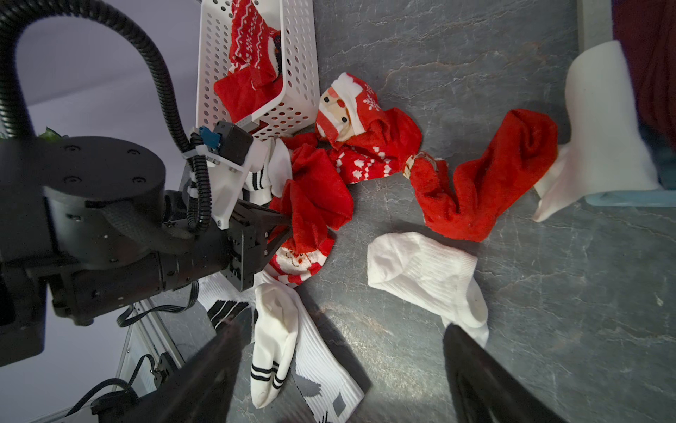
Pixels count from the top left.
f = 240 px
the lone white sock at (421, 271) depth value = 0.229 m
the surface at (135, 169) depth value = 0.143 m
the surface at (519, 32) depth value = 0.226 m
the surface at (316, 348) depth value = 0.288 m
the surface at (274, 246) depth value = 0.251 m
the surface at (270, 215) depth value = 0.246 m
